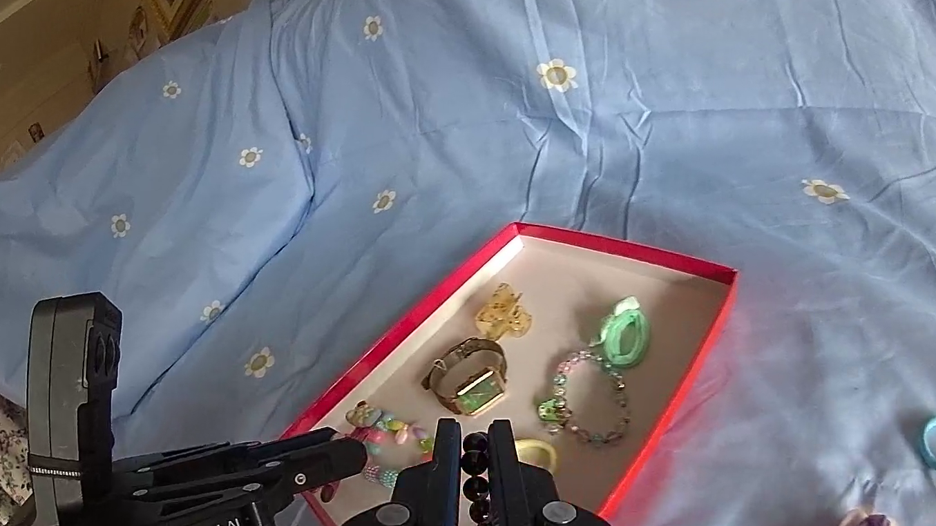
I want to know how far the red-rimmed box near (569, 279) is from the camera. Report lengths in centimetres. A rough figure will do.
34
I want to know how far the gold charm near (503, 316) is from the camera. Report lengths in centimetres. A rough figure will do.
31
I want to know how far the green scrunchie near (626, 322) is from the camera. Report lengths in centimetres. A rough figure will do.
28
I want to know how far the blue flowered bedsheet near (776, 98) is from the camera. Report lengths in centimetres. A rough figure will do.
32
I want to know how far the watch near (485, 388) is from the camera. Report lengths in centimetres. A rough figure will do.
27
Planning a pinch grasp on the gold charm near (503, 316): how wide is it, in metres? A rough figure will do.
0.04
